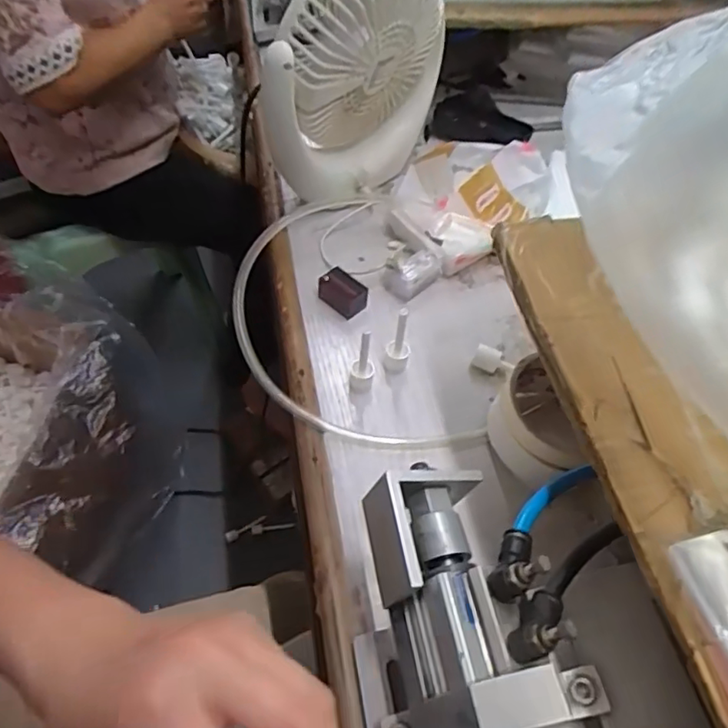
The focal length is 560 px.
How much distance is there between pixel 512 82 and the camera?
0.75m

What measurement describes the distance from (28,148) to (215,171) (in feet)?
0.86

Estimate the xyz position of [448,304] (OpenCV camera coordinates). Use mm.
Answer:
(76, -54, 506)

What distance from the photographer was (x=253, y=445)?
3.756ft

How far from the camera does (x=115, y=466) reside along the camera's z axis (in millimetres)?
682

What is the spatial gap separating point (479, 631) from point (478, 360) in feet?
0.78

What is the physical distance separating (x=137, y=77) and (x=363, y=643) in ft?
2.68

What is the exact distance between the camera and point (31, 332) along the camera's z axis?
2.634 ft

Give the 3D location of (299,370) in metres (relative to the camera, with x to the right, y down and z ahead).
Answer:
(-0.051, 0.005, 0.439)

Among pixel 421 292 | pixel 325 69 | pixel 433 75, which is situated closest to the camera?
pixel 325 69

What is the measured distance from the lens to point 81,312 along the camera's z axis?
29.85 inches

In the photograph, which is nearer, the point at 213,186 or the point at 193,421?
the point at 213,186

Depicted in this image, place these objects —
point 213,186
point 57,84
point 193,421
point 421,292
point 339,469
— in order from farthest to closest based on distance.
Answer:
point 193,421 > point 213,186 > point 57,84 > point 421,292 > point 339,469

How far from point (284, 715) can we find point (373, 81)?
18.80 inches

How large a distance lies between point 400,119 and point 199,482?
32.59 inches

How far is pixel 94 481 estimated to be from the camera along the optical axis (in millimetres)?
668

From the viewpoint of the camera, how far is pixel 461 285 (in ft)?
1.71

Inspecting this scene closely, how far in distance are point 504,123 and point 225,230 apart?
1.659 ft

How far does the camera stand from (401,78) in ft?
1.73

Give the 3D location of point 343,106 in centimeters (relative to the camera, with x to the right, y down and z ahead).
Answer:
(-1.8, -22.3, 48.7)

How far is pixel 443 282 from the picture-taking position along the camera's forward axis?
518 mm

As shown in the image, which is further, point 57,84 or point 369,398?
point 57,84

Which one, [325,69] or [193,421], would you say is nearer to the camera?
[325,69]
